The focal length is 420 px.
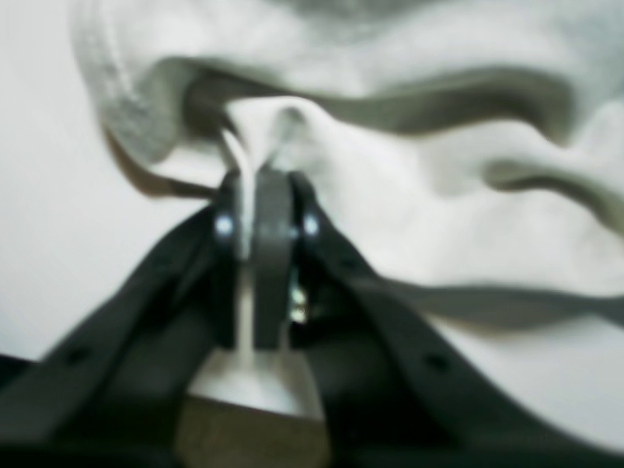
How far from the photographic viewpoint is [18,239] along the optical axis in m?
0.123

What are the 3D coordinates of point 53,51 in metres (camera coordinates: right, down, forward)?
(-0.074, -0.053, 0.111)

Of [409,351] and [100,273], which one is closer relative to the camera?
[409,351]

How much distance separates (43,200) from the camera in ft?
0.393

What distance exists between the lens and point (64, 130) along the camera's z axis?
115mm

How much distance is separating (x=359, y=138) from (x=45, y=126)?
91 mm

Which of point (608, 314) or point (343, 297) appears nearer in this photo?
point (343, 297)

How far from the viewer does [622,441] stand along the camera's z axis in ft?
0.391

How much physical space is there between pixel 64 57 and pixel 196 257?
0.246ft

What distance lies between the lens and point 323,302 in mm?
90

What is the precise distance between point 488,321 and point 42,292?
0.131 m

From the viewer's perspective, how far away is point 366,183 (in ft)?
0.361

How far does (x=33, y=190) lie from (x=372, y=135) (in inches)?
4.02

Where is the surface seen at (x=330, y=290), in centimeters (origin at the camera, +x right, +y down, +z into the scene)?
(0.3, 1.1, 8.6)

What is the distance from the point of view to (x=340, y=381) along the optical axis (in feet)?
0.276

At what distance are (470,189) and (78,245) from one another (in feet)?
0.369

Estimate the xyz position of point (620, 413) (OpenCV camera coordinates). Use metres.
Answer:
(0.077, 0.045, 0.118)

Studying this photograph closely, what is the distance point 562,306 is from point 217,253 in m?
0.084

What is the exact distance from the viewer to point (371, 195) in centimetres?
11.0

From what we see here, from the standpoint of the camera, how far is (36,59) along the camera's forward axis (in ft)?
0.368

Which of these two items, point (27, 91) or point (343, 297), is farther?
point (27, 91)
